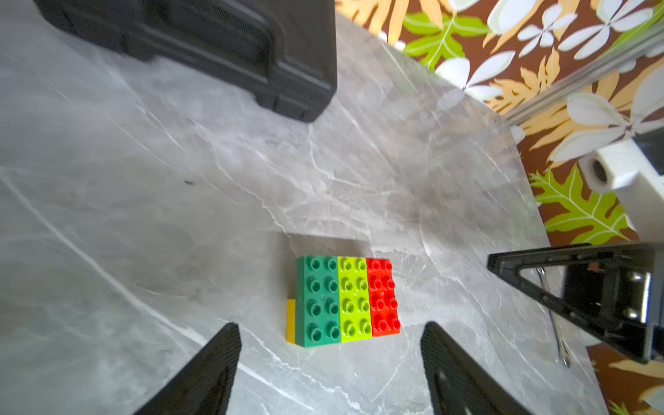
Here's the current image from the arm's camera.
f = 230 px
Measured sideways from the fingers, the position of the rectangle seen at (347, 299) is 1.4 cm right.
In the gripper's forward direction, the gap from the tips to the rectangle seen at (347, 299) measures 8.0 cm.
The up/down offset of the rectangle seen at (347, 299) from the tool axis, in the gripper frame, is 6.8 cm down.
